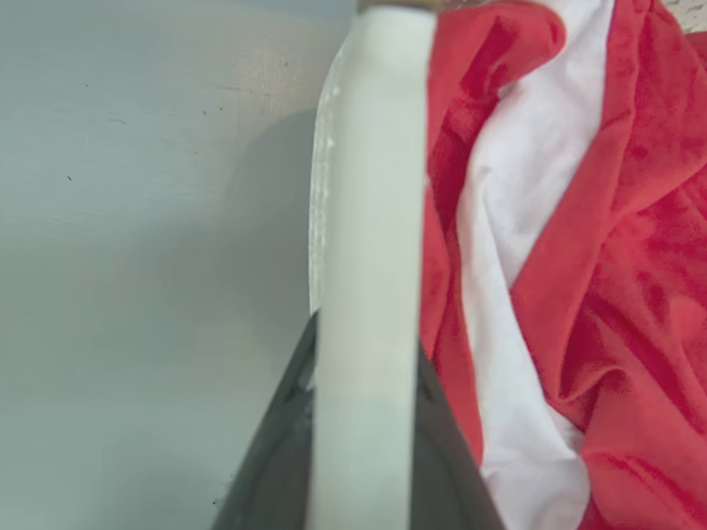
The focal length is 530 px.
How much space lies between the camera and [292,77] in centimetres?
32.1

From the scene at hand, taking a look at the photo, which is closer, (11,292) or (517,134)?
(517,134)

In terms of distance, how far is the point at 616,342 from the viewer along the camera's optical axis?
12.1cm

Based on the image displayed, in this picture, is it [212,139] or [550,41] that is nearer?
[550,41]

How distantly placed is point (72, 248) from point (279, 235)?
0.124 meters

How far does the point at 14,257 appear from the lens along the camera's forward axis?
30.9cm

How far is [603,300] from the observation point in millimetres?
127

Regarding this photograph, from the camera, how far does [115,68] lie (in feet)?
1.018

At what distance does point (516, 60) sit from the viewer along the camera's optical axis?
0.113 metres

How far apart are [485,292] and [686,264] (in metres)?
0.058

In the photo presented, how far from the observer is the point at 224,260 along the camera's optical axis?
0.333 meters

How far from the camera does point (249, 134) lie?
0.325 meters

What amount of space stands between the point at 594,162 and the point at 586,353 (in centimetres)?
4.4

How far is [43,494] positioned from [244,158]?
0.827 ft

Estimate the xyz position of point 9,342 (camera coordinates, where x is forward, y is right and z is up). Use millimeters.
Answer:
(312, -206, -46)

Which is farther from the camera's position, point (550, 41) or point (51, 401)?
point (51, 401)

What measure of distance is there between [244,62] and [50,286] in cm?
17.7

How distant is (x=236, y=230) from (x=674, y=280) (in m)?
0.255

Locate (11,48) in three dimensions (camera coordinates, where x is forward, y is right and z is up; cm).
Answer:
(29.6, -18.9, 12.0)

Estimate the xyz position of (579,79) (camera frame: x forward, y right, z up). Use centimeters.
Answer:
(12.0, 5.1, 4.1)

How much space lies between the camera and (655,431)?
0.115 m
